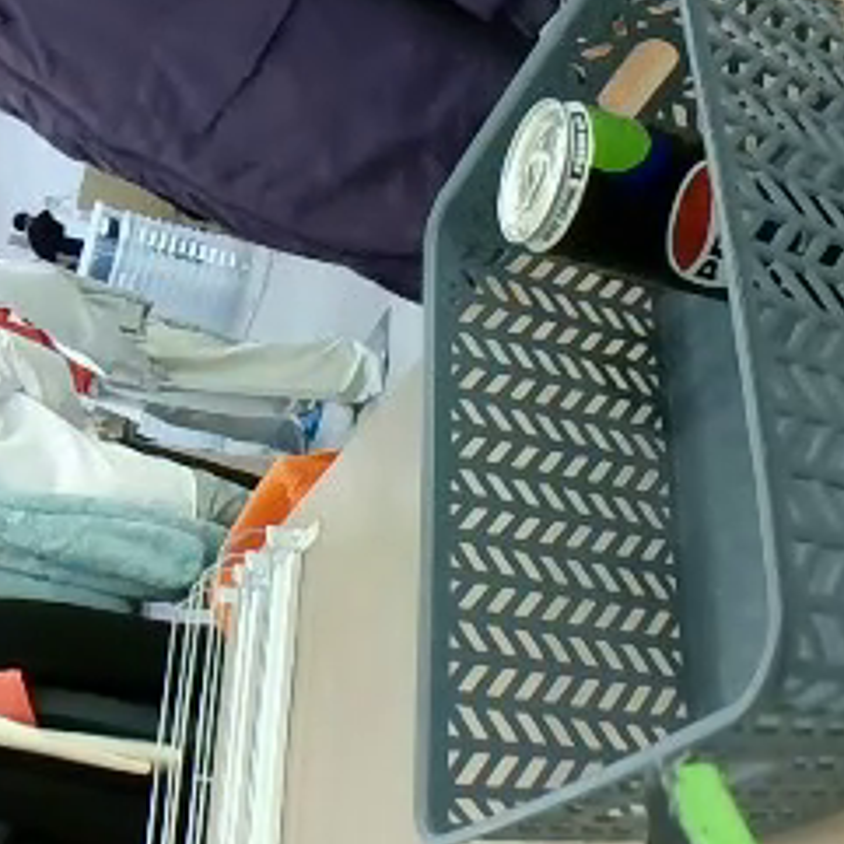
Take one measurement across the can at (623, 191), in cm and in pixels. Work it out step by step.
Real size ~ 6.4 cm
Edge pixels: (604, 266), (642, 124)
Size in pixels = sqrt((642 - 604)**2 + (266 - 124)**2) = 147 px
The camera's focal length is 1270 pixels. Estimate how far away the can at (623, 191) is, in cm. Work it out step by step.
Distance = focal length * real size / size in pixels = 1270 * 6.4 / 147 = 55.3 cm
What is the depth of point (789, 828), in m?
0.434
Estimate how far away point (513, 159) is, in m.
0.543
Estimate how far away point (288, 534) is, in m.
1.257
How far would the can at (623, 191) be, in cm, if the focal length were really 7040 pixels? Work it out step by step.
Distance = focal length * real size / size in pixels = 7040 * 6.4 / 147 = 306.5 cm
